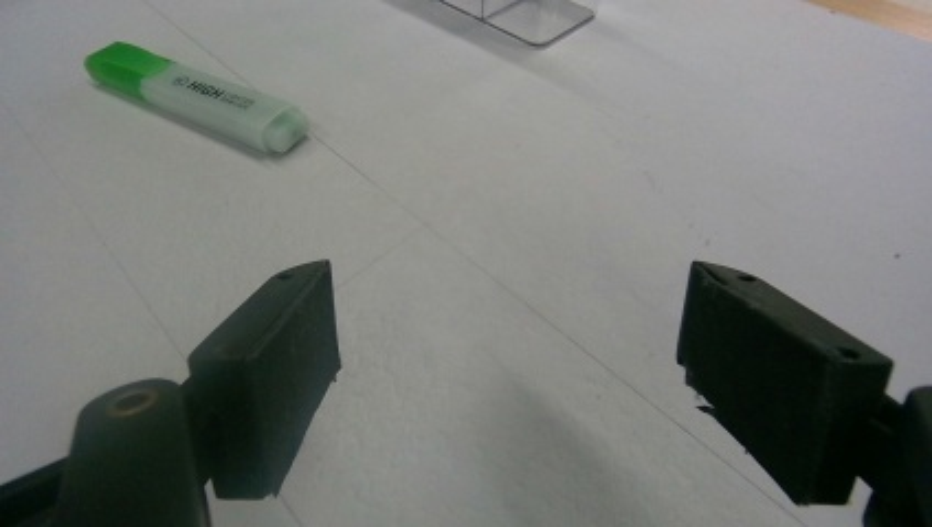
- The highlighter pen width? No need to be exact. Tell me briefly.
- 23 millimetres wide.
